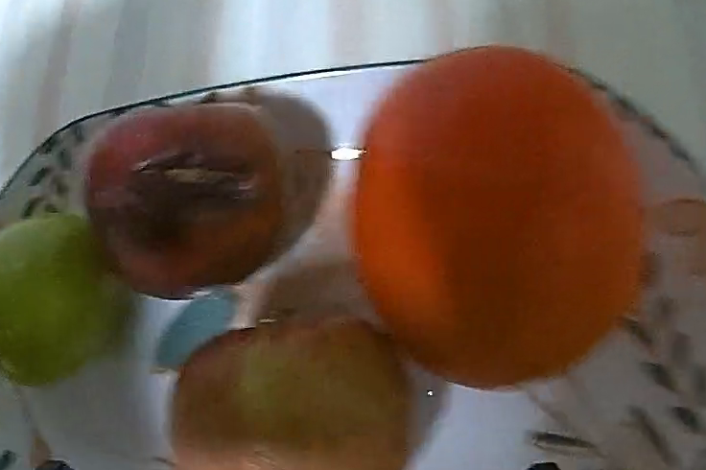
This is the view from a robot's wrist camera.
Input: Moving a pointer rightward across the image, is the large orange fruit seen at [500, 180] reached after the plum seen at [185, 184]?
Output: yes
Input: Moving a pointer rightward across the image, is the large orange fruit seen at [500, 180] reached after the plum?
Output: yes
